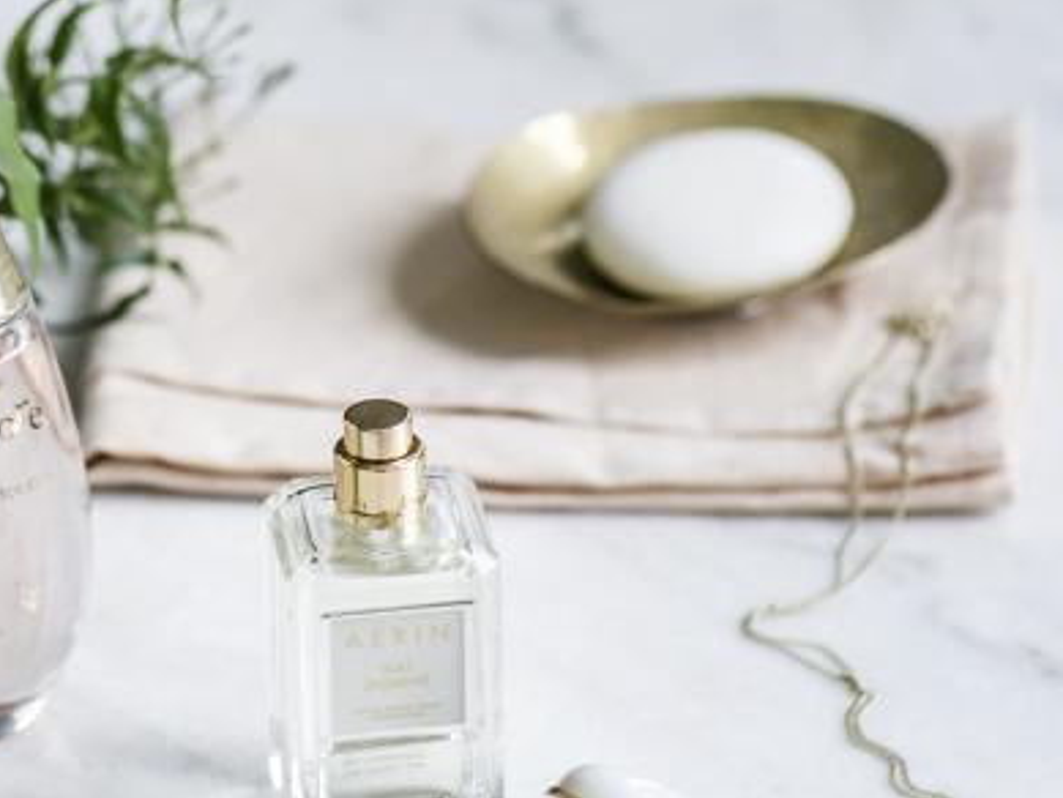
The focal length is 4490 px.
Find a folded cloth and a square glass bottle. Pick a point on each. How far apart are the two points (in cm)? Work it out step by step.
Folded cloth: pixel (536, 359), depth ≈ 87.0 cm
Square glass bottle: pixel (386, 654), depth ≈ 73.6 cm
Gap in the image plane ≈ 5.0 cm
Depth gap = 87.0 − 73.6 = 13.4 cm
Distance = √(gap in the image plane² + depth gap²) = √(5.0² + 13.4²) = 14.3 cm
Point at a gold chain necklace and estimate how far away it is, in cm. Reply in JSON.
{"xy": [862, 558], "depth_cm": 81.4}
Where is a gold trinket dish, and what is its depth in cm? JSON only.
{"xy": [599, 140], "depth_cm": 92.8}
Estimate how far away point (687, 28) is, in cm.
102.4
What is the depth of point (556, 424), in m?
0.851
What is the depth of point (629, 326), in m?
0.877
